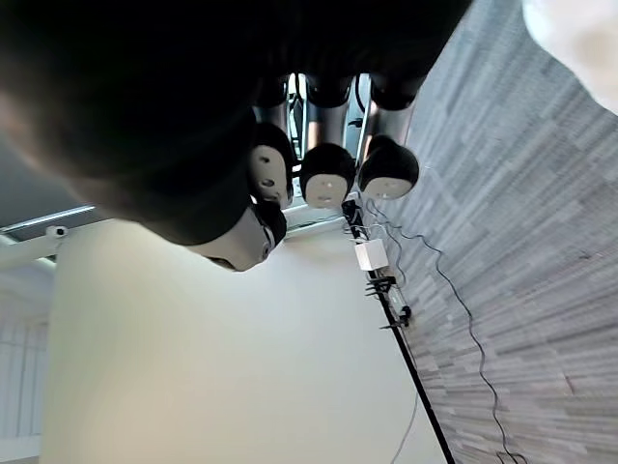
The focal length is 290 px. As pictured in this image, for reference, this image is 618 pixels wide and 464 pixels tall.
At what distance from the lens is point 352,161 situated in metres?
0.111

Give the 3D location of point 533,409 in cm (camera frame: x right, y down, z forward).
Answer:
(85.2, 60.8, 105.6)

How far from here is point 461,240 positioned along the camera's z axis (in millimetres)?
1227

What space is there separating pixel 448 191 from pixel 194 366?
71.64 inches

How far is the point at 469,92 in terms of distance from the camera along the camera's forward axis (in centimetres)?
96.6

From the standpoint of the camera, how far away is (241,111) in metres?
0.061

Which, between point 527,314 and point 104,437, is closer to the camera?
point 527,314

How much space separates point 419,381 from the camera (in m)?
1.993

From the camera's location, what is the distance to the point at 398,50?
70mm

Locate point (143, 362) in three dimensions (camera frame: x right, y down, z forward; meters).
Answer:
(-1.040, 0.782, 1.922)

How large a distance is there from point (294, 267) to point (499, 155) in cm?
156.7

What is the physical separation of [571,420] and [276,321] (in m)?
1.563

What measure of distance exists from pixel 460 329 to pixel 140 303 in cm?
201.7

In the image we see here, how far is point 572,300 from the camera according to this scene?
78.7cm

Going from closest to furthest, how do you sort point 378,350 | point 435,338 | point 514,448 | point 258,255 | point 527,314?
point 258,255 → point 527,314 → point 514,448 → point 435,338 → point 378,350

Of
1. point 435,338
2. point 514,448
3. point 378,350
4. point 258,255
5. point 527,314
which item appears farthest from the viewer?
point 378,350

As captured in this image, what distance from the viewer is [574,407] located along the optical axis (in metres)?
0.878

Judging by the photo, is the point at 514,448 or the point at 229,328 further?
the point at 229,328

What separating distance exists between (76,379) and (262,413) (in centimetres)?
121.5

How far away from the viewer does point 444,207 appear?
128.2 cm

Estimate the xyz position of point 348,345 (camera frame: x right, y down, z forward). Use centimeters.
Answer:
(32.9, 71.6, 204.5)

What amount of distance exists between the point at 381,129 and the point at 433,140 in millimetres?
1305

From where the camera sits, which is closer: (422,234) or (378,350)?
(422,234)
